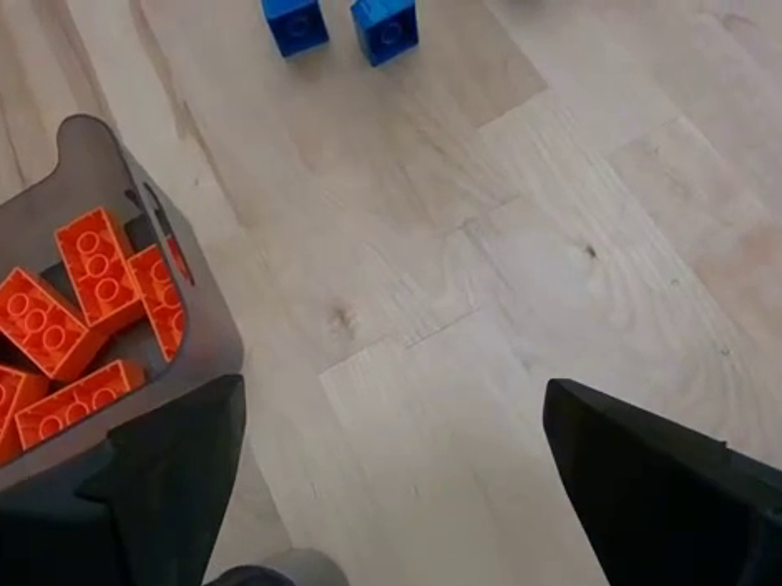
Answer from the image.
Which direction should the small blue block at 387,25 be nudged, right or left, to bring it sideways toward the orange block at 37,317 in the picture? left
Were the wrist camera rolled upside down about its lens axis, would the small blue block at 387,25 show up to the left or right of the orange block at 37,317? left
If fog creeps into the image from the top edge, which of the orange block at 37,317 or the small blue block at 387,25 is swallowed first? the small blue block
